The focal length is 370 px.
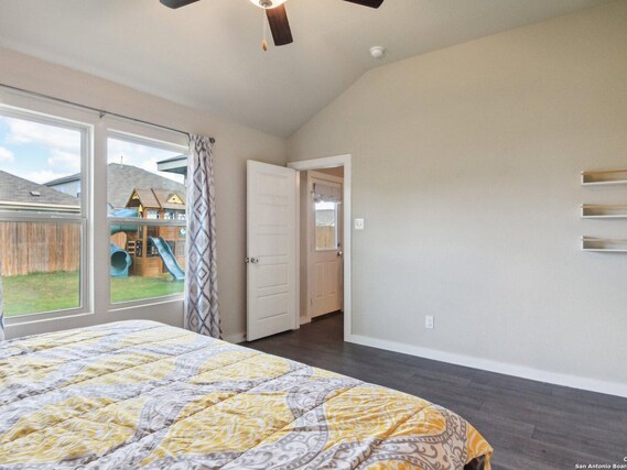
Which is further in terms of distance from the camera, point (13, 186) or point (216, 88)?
point (216, 88)

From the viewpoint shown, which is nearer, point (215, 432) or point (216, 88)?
point (215, 432)

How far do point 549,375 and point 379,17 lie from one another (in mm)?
3239

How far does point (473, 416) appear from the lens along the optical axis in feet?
7.95

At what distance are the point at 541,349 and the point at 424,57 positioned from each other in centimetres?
285

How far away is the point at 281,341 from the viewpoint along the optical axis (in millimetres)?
4133

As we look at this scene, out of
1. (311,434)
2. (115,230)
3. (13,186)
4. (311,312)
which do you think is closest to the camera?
(311,434)

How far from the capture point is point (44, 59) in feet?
8.65

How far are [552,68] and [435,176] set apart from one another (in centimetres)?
124

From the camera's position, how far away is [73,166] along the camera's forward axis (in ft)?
9.45

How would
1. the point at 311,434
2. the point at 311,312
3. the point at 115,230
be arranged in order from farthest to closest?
the point at 311,312 > the point at 115,230 > the point at 311,434

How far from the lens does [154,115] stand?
332cm

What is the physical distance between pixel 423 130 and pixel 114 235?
300cm

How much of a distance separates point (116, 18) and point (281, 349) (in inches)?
124

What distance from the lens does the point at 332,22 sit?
3.08m

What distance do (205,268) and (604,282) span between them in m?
3.34

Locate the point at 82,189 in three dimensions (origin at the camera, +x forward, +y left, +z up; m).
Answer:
(2.91, 1.82, 0.36)

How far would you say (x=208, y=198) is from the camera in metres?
3.61

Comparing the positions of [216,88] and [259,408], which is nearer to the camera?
[259,408]

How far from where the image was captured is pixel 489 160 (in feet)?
10.7

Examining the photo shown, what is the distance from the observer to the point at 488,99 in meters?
3.27

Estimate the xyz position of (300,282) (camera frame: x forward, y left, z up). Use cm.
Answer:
(502, 18, -65)

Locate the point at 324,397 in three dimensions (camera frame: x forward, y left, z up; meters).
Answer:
(1.19, -0.04, -0.53)
